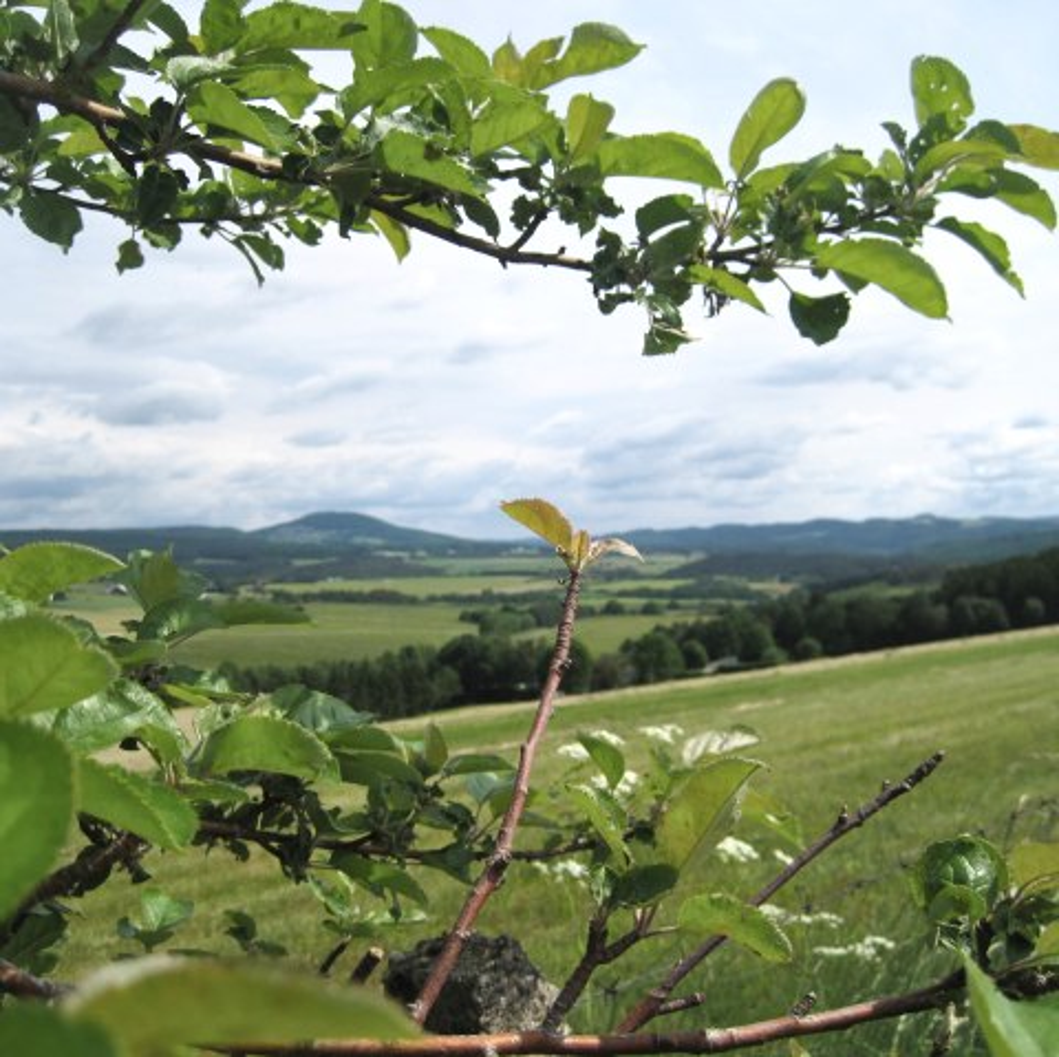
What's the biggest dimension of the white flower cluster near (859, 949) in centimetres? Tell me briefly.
Maybe 10 cm.
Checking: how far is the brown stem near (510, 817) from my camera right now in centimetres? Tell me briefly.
81 cm, roughly.
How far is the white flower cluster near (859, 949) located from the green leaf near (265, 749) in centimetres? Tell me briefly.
~136 cm
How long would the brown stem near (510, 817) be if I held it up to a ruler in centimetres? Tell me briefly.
About 22 cm, I think.
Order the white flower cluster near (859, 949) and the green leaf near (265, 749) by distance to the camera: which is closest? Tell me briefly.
Should be the green leaf.
